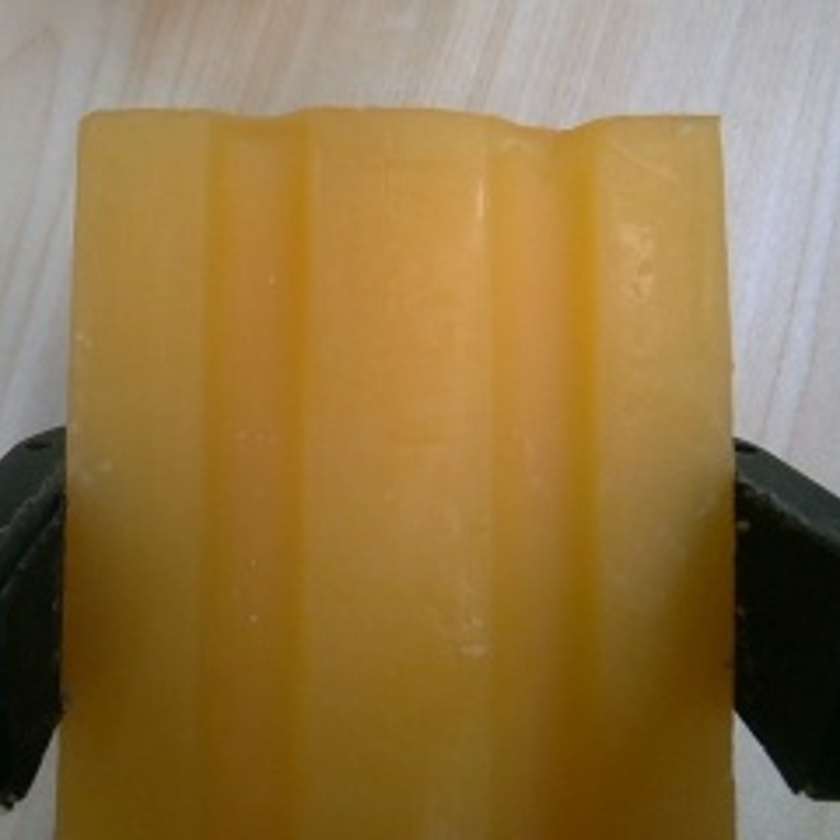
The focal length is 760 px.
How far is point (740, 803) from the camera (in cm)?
11.5
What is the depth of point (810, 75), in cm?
14.3
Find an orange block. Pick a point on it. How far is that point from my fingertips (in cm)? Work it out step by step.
Where the fingertips would meet: at (376, 470), depth ≈ 11.4 cm
Orange block: at (400, 474), depth ≈ 7.3 cm
Ahead = object depth - fingertip depth = 7.3 - 11.4 = -4.1 cm
Right of the fingertips ≈ -0.1 cm
Down from the fingertips ≈ -0.2 cm
Total distance = √(ahead² + right² + down²) = √((-4.1)² + (-0.1)² + (-0.2)²) = 4.1 cm
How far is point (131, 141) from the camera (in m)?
0.077
